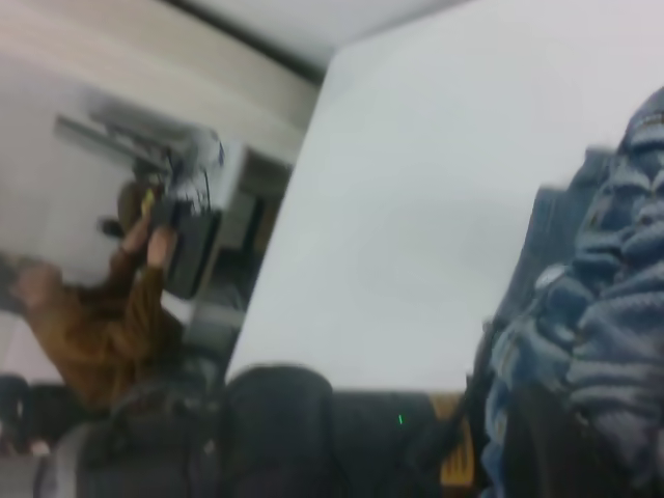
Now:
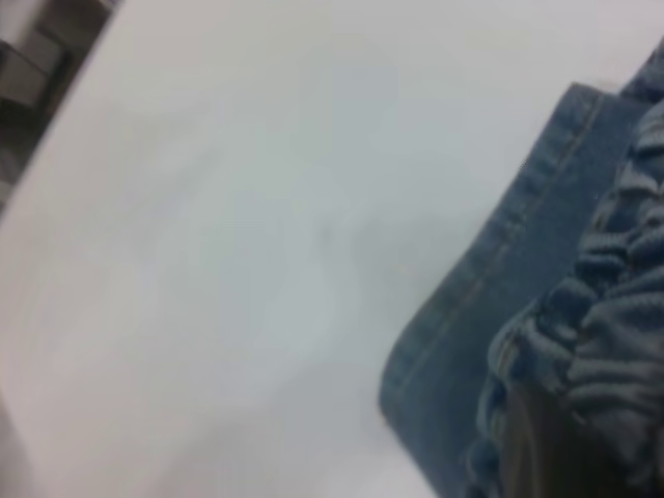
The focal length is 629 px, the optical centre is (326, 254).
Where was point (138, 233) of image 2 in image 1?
[330, 324]
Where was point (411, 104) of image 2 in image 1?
[479, 206]
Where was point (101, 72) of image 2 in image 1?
[291, 219]
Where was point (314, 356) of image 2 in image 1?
[444, 378]
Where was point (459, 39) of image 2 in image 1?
[501, 160]
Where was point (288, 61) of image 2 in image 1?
[405, 191]
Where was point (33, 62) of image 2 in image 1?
[240, 213]
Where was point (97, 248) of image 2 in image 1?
[306, 339]
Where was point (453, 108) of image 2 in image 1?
[503, 204]
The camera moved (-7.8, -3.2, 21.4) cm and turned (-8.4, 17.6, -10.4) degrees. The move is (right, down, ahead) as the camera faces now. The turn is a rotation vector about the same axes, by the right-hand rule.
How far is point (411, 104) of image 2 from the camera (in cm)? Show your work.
Match in image 1: (479, 206)
Lens distortion: small
With the camera's turn undone = (479, 206) rotated by (8.4, -17.6, 10.4) degrees = (299, 125)
Shift in x = 299 − 411 = -112 px
Pixels from centre = 299 − 326 = -27 px
Depth = (focal length × move right − pixels from centre × move ahead) / shift = (629 × (-7.8) − (-27) × 21.4) / (-112) = (-4906.2 − (-577.8)) / (-112) = -4328.4 / (-112) = 38.6 cm
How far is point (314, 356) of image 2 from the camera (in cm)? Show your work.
Match in image 1: (444, 378)
Lens distortion: small
With the camera's turn undone = (444, 378) rotated by (8.4, -17.6, 10.4) degrees = (234, 285)
Shift in x = 234 − 314 = -80 px
Pixels from centre = 234 − 326 = -92 px
Depth = (focal length × move right − pixels from centre × move ahead) / shift = (629 × (-7.8) − (-92) × 21.4) / (-80) = (-4906.2 − (-1968.8)) / (-80) = -2937.4 / (-80) = 36.7 cm
